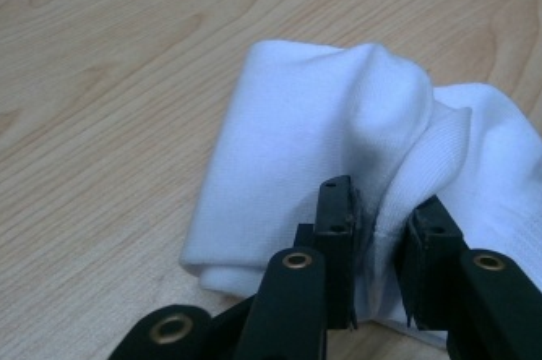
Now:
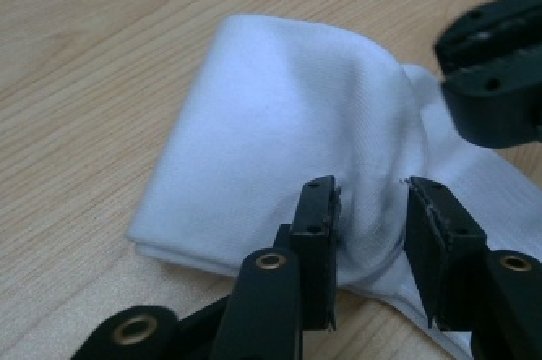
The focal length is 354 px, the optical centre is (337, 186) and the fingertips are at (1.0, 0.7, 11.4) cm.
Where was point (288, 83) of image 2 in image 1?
[313, 102]
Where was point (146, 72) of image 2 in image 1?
[177, 102]
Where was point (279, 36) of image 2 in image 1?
[305, 60]
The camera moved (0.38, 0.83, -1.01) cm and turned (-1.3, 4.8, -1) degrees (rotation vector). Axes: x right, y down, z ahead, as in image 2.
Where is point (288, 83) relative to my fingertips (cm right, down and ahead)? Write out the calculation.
Match in image 1: (313, 102)
Lens distortion: small
Corrected for the turn = (313, 102) rotated by (1.3, -4.8, 1) degrees = (284, 92)
Disparity in y = 92 - 83 = 9 px, too small to triangulate
Depth by eye ~ 10.2 cm
Right of the camera = (x - centre x) * depth / focal length = (288 - 337) * 10.2 / 354 = -1.4 cm
Down from the camera = (y - centre y) * depth / focal length = (83 - 186) * 10.2 / 354 = -3.0 cm
From the fingertips = (right, down, depth) - fingertips = (-1.4, -3.0, 10.2) - (1.0, 0.7, 11.4) = (-2.4, -3.7, -1.2) cm
Is that point where the fingertips would close? no
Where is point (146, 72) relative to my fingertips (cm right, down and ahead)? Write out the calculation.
Match in image 1: (177, 102)
Lens distortion: small, but there's too little parallax to triangulate reliably
Depth by eye ~ 14.4 cm
Right of the camera = (x - centre x) * depth / focal length = (146 - 337) * 14.4 / 354 = -7.8 cm
Down from the camera = (y - centre y) * depth / focal length = (72 - 186) * 14.4 / 354 = -4.6 cm
From the fingertips = (right, down, depth) - fingertips = (-7.8, -4.6, 14.4) - (1.0, 0.7, 11.4) = (-8.8, -5.3, 3.0) cm
Is that point where the fingertips would close? no
